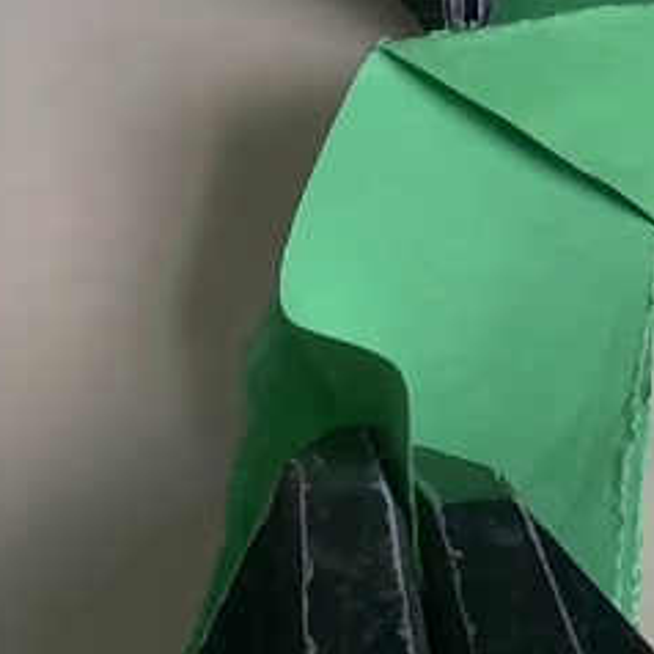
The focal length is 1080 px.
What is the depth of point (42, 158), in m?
0.129
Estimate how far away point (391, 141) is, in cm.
12.7
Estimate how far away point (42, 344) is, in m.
0.114
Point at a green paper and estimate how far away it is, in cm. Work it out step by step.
Position in the image: (468, 292)
Edge pixels: (255, 340), (647, 439)
Apparent size = √((647 - 255)² + (439 - 340)²) = 404 px
Real size ≈ 4.4 cm
Distance from the camera = focal length × real size / apparent size = 1080 × 4.4 / 404 = 11.8 cm
